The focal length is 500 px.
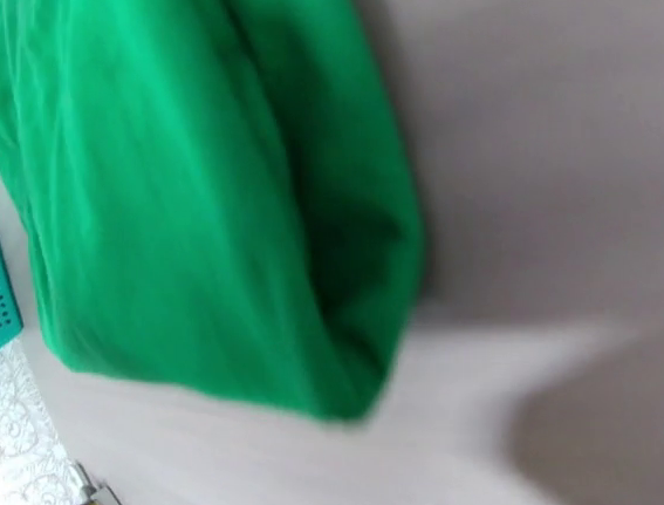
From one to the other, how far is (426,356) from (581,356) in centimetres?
3.3

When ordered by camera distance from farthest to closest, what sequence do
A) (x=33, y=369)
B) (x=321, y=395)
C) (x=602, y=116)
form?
(x=33, y=369) > (x=321, y=395) > (x=602, y=116)

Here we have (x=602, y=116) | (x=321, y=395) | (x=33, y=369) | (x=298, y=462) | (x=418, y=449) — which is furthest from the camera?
(x=33, y=369)

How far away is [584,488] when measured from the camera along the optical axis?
0.254ft

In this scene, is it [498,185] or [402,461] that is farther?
[402,461]

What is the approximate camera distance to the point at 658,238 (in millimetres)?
60

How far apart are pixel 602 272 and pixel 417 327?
4.0 centimetres

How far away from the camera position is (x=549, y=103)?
0.219ft

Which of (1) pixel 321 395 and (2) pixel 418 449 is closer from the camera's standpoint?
(1) pixel 321 395

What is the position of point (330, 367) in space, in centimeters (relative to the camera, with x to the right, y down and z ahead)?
(0.0, 2.0, 8.5)

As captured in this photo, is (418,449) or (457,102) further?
(418,449)

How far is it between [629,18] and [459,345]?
0.218 feet

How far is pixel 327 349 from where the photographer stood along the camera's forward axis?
8.5cm

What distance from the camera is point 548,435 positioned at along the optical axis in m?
0.081

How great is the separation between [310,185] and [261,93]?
0.065 feet

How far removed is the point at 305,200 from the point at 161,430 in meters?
0.188

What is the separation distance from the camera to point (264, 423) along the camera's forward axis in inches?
5.93

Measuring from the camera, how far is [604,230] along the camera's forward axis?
0.066 metres

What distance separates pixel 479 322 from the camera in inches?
3.41

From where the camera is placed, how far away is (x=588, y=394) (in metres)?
0.074

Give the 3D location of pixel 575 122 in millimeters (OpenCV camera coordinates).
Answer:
(36, -20, 65)

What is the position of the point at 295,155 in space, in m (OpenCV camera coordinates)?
(-0.007, -0.018, 0.091)

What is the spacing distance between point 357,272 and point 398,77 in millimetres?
36
